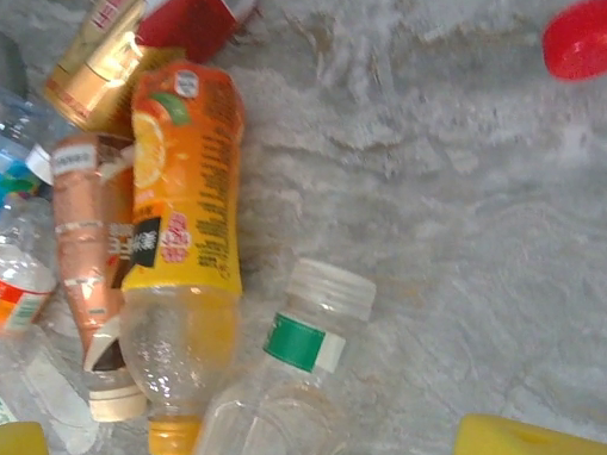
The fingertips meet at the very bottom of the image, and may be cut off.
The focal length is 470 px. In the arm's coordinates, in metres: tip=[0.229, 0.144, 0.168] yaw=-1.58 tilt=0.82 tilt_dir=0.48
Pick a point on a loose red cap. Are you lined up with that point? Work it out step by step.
Loose red cap: at (584, 33)
Going straight down, the gripper lands at: (394, 410)
Error right in the image: about 0.095 m
Error up in the image: about 0.143 m
Image right, in the arm's axes = (cos(yaw), sin(yaw)) = (cos(-1.58), sin(-1.58)) = (-0.009, -1.000)
Image up, in the arm's axes = (-sin(yaw), cos(yaw)) = (1.000, -0.009)
Move = error right * image right + error up * image up = 0.095 * (-0.009, -1.000) + 0.143 * (1.000, -0.009) = (0.142, -0.096) m
Goal = tip + move = (0.229, 0.144) + (0.142, -0.096) = (0.371, 0.048) m
Length of the move = sqrt(0.142^2 + (-0.096)^2) = 0.171 m
Lined up (within 0.02 m)? 0.171 >= 0.02, so no
